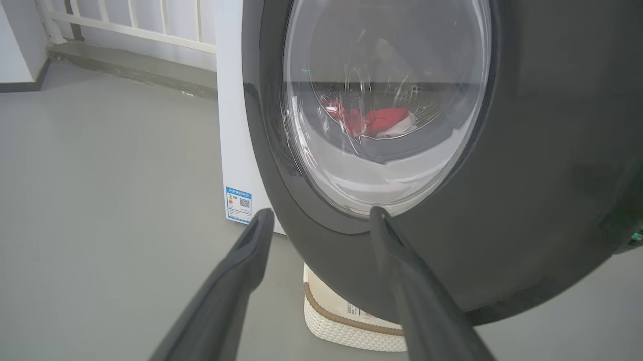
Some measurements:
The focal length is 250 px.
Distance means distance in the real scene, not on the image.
(1) Distance of the spot at [209, 29] relative to the spot at [142, 329]? A rough figure will do. Say it as you would aloud.
Solution: One thousand eleven millimetres.
(2) What's farther from the viewpoint: the spot at [150, 72] or the spot at [142, 329]?
Solution: The spot at [150, 72].
(3) Can you tell how far the spot at [120, 148] is from the camera? A rough figure will do. Say it as you would aloud.
Solution: Eight hundred five millimetres.
